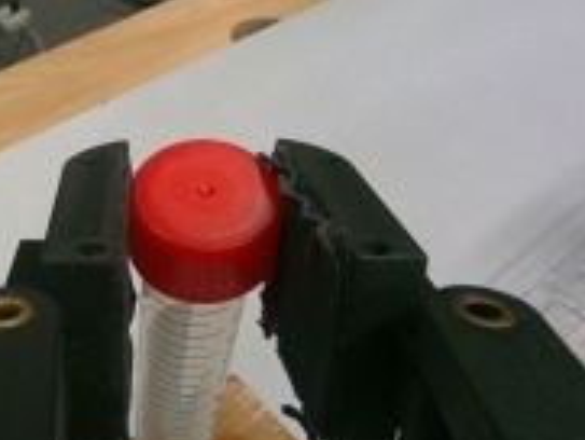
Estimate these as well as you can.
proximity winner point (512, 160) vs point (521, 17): point (512, 160)
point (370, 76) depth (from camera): 0.47 meters
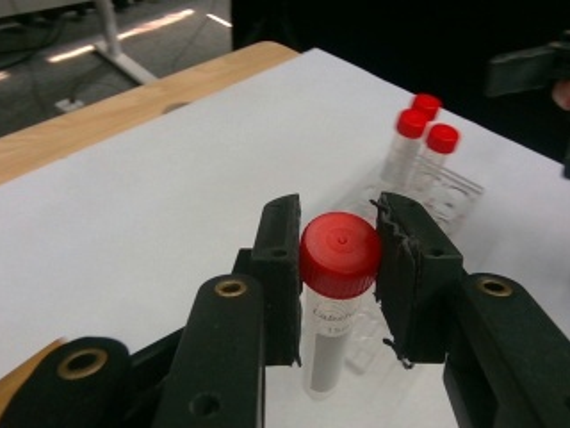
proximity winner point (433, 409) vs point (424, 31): point (433, 409)
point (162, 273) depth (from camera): 0.30 meters
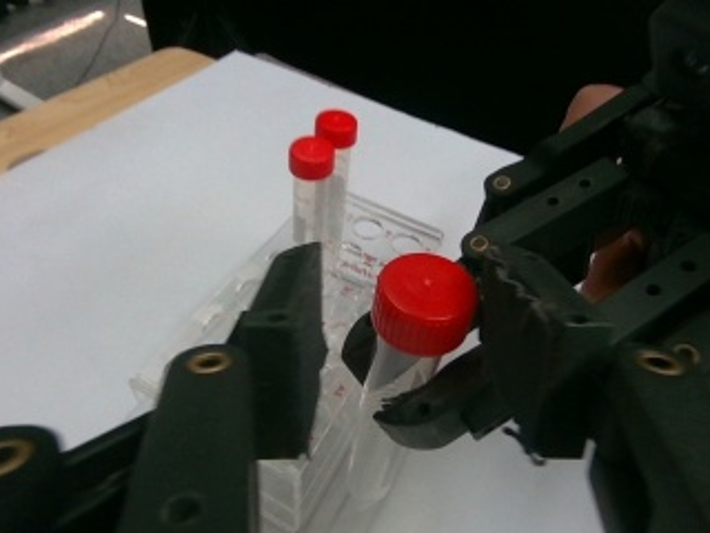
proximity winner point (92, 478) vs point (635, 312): point (92, 478)
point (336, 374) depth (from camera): 0.20 meters
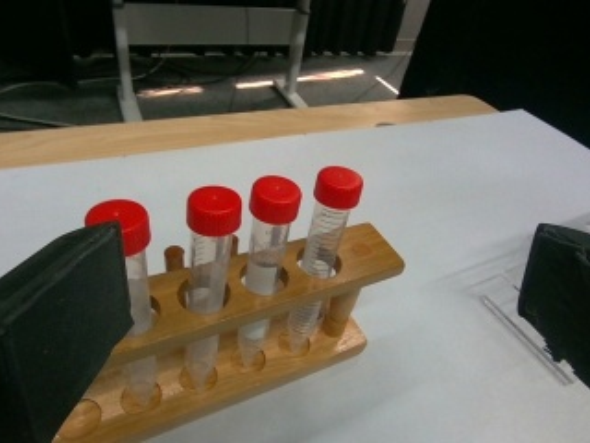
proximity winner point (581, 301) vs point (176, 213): point (581, 301)
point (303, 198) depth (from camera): 0.38 meters
